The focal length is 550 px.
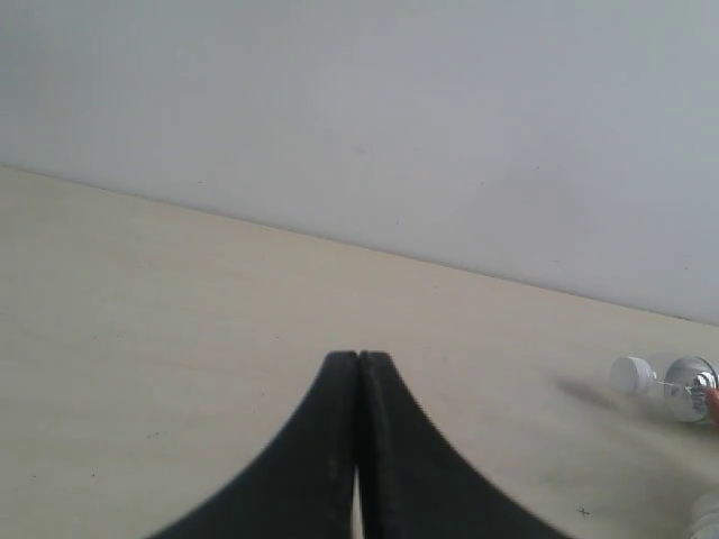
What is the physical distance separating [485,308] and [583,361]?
0.123 m

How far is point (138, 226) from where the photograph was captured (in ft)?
1.988

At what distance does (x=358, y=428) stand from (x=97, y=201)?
0.610 m

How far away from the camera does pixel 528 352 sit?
62.0 cm

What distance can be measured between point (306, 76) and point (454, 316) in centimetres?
32.0

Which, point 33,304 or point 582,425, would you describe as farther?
point 582,425

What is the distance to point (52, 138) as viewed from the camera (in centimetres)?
62.9

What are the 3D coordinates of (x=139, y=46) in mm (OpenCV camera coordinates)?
(-230, -210, 591)

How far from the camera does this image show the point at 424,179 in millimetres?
697

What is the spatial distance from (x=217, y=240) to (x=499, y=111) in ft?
1.198

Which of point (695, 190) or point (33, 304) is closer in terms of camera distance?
point (33, 304)

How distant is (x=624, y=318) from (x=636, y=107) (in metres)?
0.297

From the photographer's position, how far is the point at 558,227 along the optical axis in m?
0.752

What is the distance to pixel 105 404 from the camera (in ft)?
1.233

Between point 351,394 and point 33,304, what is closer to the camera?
point 351,394

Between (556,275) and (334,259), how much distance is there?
0.335 m

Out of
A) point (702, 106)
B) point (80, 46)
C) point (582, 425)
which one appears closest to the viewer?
point (582, 425)

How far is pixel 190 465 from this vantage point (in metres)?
0.354

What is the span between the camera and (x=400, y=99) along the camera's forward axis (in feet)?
2.114

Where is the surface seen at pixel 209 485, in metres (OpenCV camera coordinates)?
(-0.091, 0.149, 0.345)

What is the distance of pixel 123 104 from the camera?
61.9 cm

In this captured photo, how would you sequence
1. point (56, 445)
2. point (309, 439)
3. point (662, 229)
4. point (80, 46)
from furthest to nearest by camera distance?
1. point (662, 229)
2. point (80, 46)
3. point (56, 445)
4. point (309, 439)

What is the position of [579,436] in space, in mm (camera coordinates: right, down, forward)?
(202, 175, 509)
